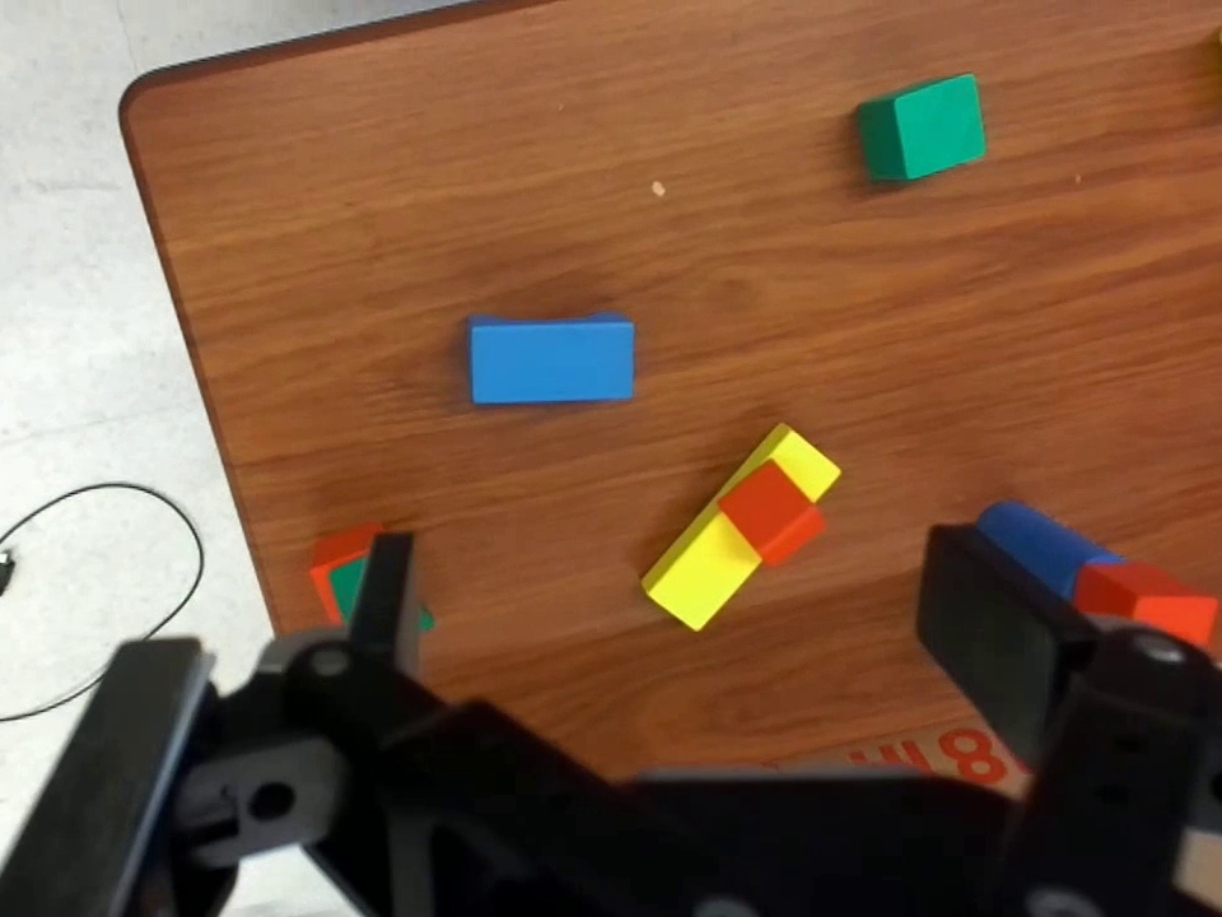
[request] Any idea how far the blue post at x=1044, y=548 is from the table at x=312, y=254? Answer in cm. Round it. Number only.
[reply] 31
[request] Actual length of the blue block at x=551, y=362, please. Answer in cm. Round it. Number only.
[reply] 6
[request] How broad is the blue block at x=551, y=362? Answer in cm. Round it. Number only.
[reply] 3
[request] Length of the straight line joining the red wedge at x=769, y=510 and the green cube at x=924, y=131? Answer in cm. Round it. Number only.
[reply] 15
